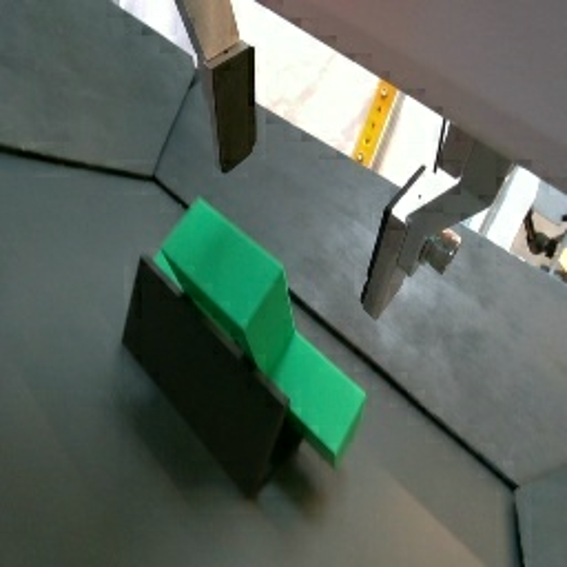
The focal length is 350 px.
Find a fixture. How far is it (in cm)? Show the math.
Position in the image: (204, 384)
Edge pixels: (173, 403), (292, 310)
Apparent span = sqrt((292 - 173)**2 + (403 - 310)**2) = 151 px
True span ~ 8.6 cm
Depth = focal length * true span / apparent span = 350 * 8.6 / 151 = 19.9 cm
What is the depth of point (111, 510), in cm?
15.0
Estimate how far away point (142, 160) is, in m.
0.529
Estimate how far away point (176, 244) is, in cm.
18.1
